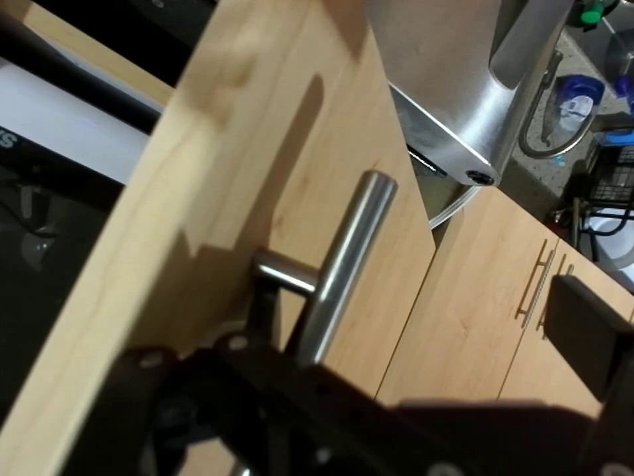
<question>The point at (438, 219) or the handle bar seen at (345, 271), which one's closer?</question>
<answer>The handle bar seen at (345, 271).</answer>
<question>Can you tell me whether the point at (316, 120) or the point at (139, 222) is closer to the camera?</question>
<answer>The point at (139, 222).</answer>
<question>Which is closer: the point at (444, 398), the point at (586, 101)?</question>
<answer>The point at (444, 398).</answer>
